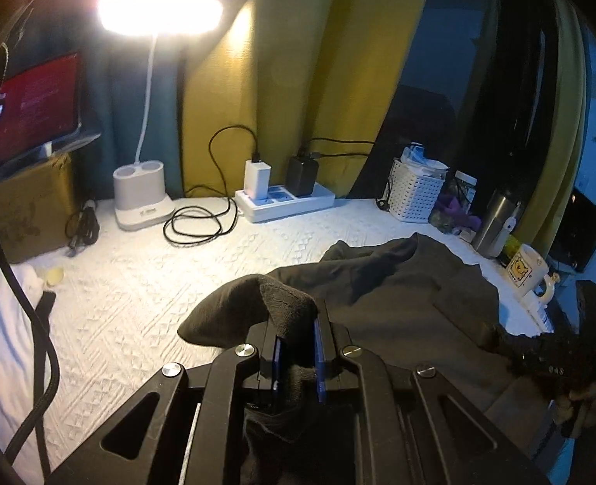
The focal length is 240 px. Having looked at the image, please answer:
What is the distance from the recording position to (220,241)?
0.328m

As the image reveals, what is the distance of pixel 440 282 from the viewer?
1.024 feet

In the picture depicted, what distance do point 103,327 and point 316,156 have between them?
0.408 metres

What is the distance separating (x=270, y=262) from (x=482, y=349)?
0.319 metres

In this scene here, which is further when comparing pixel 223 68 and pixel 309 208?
pixel 309 208

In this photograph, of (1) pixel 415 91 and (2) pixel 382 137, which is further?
(1) pixel 415 91

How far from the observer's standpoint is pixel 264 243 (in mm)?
346

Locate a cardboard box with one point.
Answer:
(25, 209)

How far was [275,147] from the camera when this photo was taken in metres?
0.399

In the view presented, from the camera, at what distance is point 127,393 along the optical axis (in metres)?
0.134

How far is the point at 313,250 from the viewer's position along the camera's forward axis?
1.168 ft

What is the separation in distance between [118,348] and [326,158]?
18.04 inches

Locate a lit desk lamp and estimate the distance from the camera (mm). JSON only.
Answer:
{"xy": [142, 198], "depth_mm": 322}

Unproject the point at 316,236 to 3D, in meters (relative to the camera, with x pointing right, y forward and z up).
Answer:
(0.030, 0.387, 0.010)

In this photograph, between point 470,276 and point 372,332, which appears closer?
point 372,332

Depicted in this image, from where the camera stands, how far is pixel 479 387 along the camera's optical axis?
181 mm

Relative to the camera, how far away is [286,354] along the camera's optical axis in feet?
0.296

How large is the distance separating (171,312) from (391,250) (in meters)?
0.317

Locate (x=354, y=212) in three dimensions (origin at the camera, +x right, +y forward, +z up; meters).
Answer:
(0.116, 0.479, 0.062)
